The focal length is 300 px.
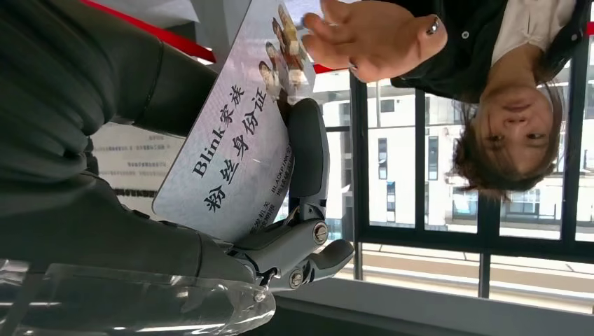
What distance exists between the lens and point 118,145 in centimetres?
386.6

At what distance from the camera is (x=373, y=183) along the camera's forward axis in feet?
12.606

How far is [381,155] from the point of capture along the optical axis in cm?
379.0

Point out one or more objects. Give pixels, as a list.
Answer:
- ID card [232, 146]
